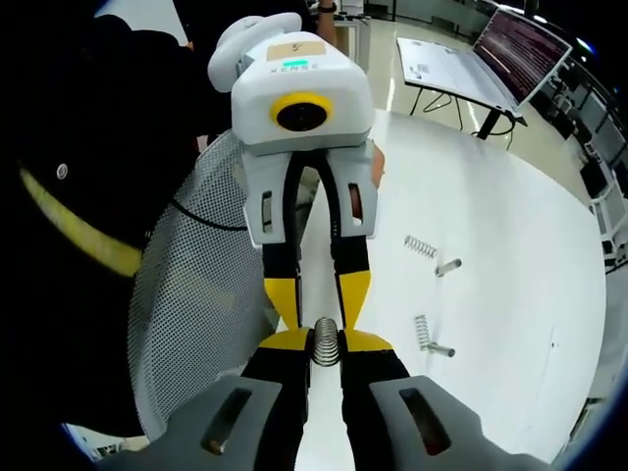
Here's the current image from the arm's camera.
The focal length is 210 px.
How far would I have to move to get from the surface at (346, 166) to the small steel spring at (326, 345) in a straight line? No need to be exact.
I get 11 cm.
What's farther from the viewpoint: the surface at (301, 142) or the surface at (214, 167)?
Probably the surface at (214, 167).
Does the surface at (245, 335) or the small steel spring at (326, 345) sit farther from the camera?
The surface at (245, 335), I'd say.
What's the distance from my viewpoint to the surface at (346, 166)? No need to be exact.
About 13 cm.
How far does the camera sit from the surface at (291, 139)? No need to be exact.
11 cm.
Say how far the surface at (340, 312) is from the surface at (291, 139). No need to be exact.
I get 23 cm.
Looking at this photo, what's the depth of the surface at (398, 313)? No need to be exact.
26 cm or so.
